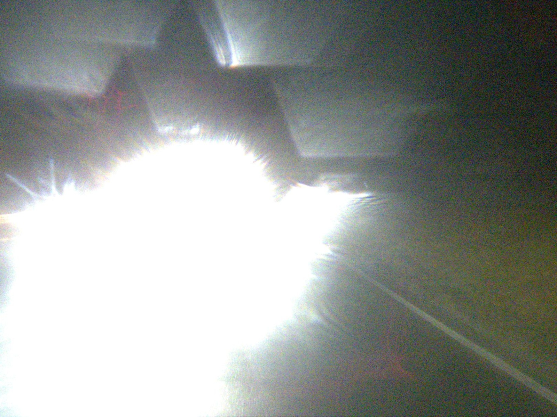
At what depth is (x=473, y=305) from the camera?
16258mm

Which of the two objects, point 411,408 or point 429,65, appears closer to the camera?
point 411,408

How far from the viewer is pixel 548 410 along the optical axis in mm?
8724

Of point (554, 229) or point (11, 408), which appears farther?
point (554, 229)

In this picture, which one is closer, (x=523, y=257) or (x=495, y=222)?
(x=523, y=257)

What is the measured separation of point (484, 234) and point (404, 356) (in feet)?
49.2

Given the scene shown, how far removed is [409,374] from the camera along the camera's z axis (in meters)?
10.4

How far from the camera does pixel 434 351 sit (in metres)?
12.0

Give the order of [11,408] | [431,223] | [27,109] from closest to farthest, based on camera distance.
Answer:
[11,408], [431,223], [27,109]

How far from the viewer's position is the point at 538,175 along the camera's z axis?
30.1m

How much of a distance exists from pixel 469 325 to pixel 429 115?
26812 millimetres

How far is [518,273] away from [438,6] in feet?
61.9

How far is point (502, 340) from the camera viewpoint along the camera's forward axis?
1273cm

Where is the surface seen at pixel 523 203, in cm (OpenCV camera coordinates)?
(564, -12, 2739)

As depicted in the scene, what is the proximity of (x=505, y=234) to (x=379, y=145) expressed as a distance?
136 ft

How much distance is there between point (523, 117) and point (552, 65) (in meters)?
3.10

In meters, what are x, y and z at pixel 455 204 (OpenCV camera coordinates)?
(5.23, -0.13, 35.28)

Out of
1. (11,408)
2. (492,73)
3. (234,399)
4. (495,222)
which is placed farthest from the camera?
(492,73)

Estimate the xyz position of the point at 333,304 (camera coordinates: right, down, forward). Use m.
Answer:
(0.79, 1.38, 17.12)

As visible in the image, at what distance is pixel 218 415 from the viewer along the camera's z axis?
8340mm

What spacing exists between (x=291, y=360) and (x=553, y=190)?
16357 millimetres

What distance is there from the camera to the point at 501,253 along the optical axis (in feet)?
68.9

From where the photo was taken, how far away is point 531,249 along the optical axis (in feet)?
68.8
